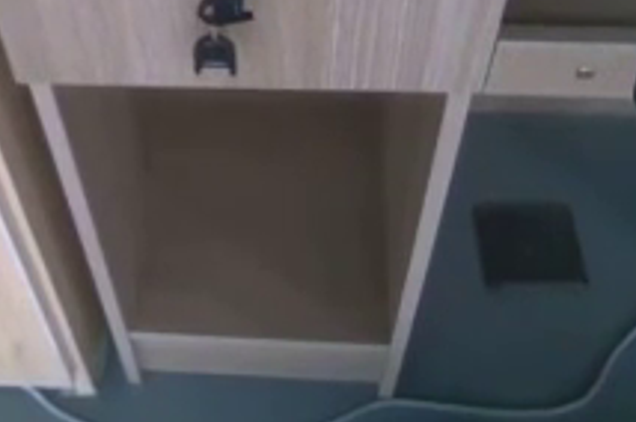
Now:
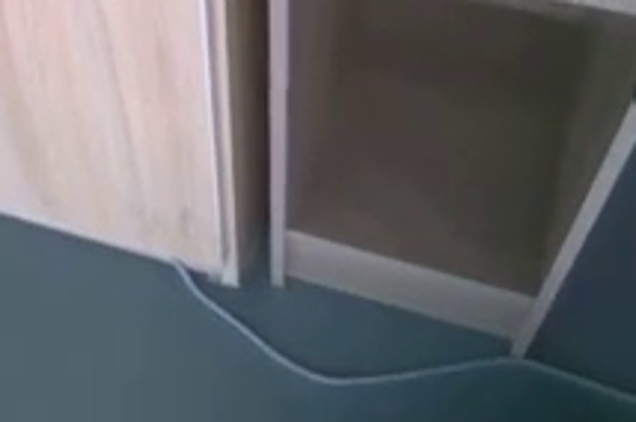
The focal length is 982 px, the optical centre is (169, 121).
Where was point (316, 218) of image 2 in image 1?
[156, 314]
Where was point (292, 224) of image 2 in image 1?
[133, 326]
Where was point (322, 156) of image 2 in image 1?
[150, 242]
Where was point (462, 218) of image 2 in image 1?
[301, 278]
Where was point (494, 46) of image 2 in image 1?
hidden
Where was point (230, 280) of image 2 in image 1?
[85, 390]
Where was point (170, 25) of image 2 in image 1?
out of view
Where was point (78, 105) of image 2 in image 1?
out of view
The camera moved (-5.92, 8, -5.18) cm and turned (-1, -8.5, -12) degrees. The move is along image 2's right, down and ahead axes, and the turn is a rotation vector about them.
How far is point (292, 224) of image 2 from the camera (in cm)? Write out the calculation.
Same point in image 1: (133, 326)
Lens distortion: small
Corrected for the turn = (133, 326) rotated by (1, 8.5, 12) degrees = (238, 312)
Parallax in y = 312 - 224 = 88 px
Pixels from centre = 312 - 121 = 191 px
Depth = (focal length * move down - pixels from centre * move ahead) / parallax = (982 * 8 - 191 * (-5.18)) / 88 = (7856 - (-989.38)) / 88 = 8845.38 / 88 = 100.5 cm
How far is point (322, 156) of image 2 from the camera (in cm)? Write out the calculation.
Same point in image 1: (150, 242)
Lens distortion: small
Corrected for the turn = (150, 242) rotated by (1, 8.5, 12) degrees = (272, 234)
Parallax in y = 234 - 156 = 78 px
Pixels from centre = 234 - 121 = 113 px
Depth = (focal length * move down - pixels from centre * move ahead) / parallax = (982 * 8 - 113 * (-5.18)) / 78 = (7856 - (-585.34)) / 78 = 8441.34 / 78 = 108.2 cm
